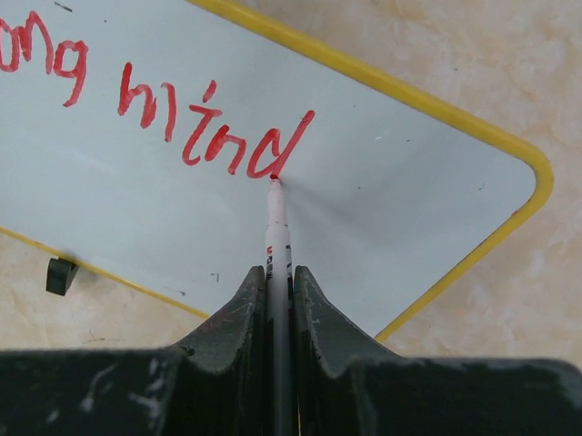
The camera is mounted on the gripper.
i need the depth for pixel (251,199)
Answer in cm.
19.2 cm
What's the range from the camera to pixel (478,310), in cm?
32.8 cm
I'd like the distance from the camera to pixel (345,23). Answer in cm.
32.1 cm
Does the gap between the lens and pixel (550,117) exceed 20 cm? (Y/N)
Y
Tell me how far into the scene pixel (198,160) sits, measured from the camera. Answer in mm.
184 mm
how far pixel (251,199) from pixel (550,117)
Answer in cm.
29.2 cm
